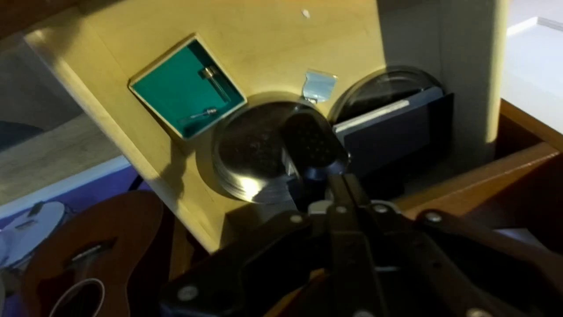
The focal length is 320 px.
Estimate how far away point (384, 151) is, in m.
0.34
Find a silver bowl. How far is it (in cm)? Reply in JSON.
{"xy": [240, 178], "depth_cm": 35.8}
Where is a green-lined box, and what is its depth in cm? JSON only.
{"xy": [171, 94], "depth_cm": 28.9}
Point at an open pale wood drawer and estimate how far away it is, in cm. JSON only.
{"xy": [264, 26], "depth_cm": 27.6}
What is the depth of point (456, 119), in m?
0.33
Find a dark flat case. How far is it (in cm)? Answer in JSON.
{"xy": [387, 132], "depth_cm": 32.3}
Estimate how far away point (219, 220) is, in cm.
35.8
